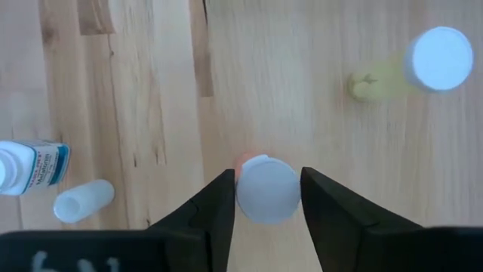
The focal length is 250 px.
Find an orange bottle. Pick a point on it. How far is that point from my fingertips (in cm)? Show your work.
Where the fingertips would meet: pixel (269, 179), depth ≈ 10.9 cm
Orange bottle: pixel (266, 188), depth ≈ 9.9 cm
Ahead = object depth − fingertip depth = 9.9 − 10.9 = -1.0 cm
Right of the fingertips ≈ -0.2 cm
Down from the fingertips ≈ 0.2 cm
Total distance = √(ahead² + right² + down²) = √((-1.0)² + (-0.2)² + 0.2²) = 1.0 cm
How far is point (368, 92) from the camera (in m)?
0.152
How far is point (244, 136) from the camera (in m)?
0.159
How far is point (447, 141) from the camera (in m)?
0.166
